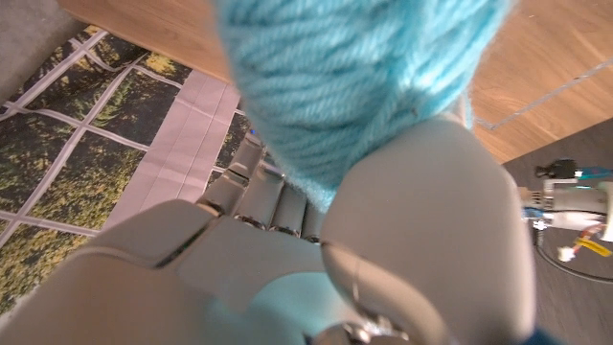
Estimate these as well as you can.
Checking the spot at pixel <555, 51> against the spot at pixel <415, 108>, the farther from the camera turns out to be the spot at pixel <555, 51>.
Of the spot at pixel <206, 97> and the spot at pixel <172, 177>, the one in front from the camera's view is the spot at pixel <172, 177>.
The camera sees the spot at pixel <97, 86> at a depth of 523mm.
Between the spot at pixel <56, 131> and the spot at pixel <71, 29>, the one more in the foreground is the spot at pixel <56, 131>.
